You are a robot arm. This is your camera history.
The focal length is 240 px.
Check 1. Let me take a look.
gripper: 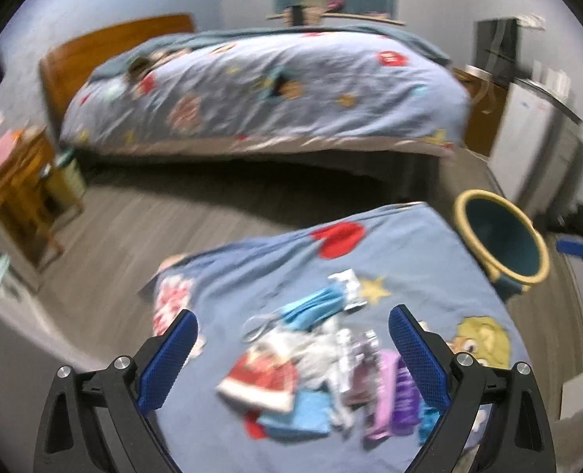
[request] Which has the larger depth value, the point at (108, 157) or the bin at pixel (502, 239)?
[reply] point at (108, 157)
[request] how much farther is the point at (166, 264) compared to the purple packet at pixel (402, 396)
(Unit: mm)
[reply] 161
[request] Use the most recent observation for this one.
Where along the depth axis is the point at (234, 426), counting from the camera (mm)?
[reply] 202
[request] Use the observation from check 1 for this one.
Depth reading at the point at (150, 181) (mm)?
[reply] 976
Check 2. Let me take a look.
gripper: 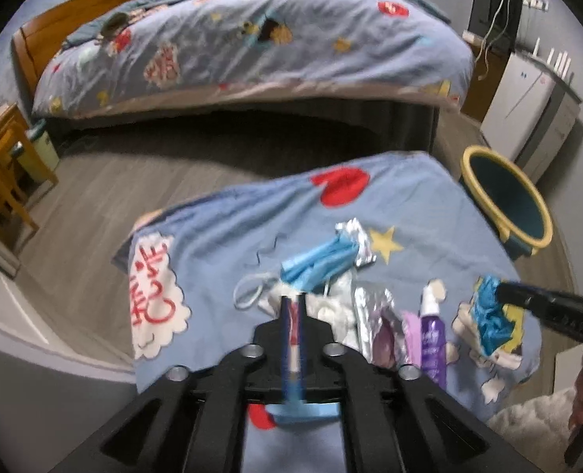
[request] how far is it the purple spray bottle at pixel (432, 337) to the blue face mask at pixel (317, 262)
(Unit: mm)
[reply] 142
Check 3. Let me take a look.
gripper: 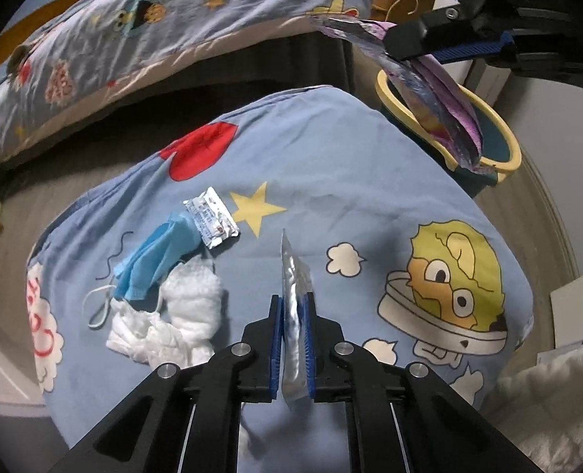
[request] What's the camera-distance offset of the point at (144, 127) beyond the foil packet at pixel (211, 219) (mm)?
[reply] 430
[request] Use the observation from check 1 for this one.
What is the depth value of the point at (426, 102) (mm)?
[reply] 401
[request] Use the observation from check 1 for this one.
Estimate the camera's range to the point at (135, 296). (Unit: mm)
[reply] 585
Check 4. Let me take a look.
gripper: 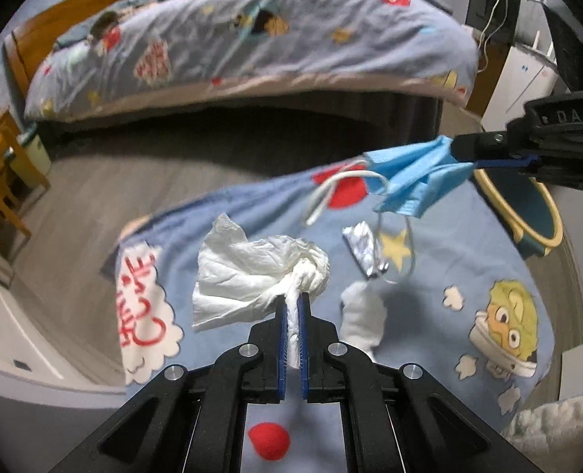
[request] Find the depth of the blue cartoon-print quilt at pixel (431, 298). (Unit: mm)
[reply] 223
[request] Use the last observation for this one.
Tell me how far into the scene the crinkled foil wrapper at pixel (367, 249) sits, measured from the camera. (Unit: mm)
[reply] 247
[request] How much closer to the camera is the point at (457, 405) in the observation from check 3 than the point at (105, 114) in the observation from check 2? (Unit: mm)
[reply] 637
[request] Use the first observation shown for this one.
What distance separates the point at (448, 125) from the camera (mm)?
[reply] 386
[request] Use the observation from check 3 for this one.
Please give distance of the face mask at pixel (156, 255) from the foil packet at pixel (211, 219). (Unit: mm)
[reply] 60
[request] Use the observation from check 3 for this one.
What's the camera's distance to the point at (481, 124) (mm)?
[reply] 317
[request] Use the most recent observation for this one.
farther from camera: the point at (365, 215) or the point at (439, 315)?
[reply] point at (365, 215)
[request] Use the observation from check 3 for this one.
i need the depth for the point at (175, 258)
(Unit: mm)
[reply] 160
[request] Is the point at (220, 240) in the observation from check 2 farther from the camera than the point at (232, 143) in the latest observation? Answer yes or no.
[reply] no
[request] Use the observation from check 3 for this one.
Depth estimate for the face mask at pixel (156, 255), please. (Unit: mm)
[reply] 151
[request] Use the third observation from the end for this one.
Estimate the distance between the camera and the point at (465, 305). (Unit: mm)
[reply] 237
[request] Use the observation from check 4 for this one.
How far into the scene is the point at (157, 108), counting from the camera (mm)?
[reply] 633
